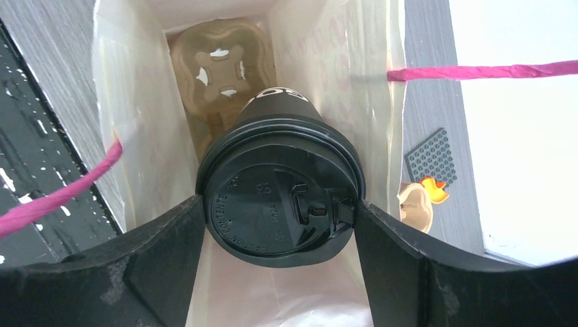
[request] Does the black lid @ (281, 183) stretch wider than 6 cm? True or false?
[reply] true
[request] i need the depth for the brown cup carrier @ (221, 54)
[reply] 32.7 cm
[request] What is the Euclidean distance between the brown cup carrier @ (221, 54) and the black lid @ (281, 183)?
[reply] 24.4 cm
